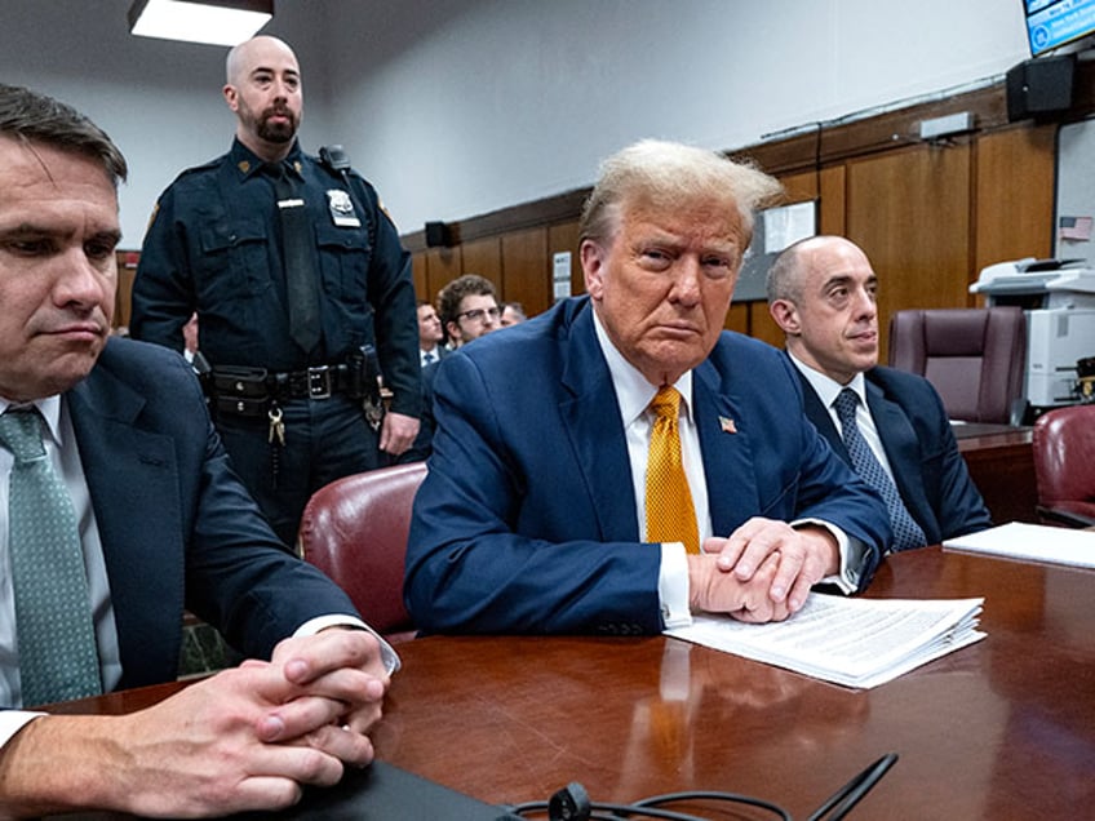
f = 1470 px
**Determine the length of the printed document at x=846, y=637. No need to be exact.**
0.3 m

